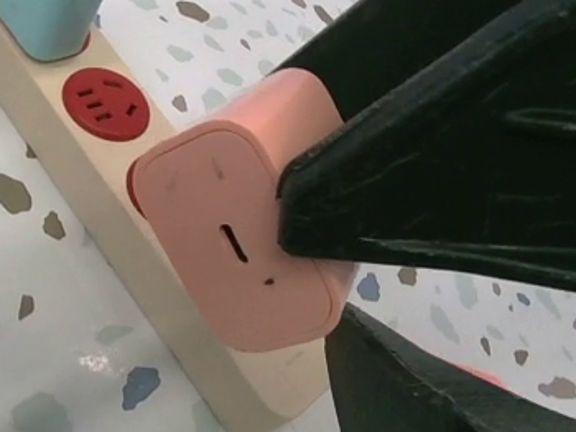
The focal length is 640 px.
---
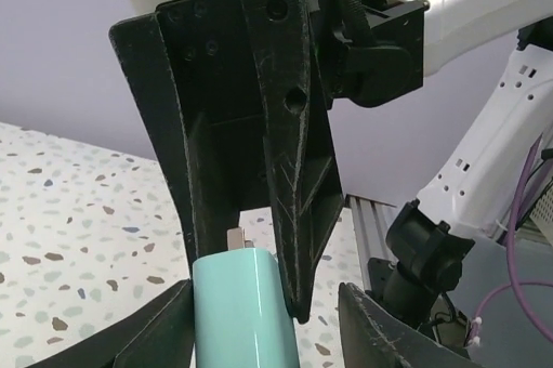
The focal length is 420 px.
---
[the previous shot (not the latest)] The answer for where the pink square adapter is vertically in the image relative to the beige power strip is up.
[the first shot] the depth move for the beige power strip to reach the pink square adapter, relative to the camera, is closer
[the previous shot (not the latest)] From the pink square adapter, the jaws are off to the left as seen in the photo.
